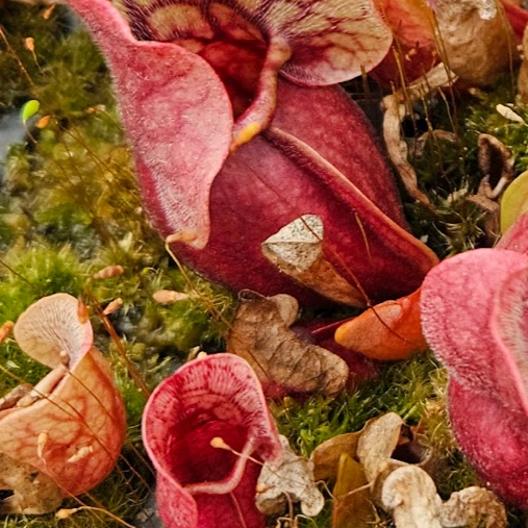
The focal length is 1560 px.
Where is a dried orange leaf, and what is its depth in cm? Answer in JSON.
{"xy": [385, 330], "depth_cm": 28.3}
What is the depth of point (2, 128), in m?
0.35
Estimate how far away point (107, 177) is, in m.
0.34
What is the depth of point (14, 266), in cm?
32.6
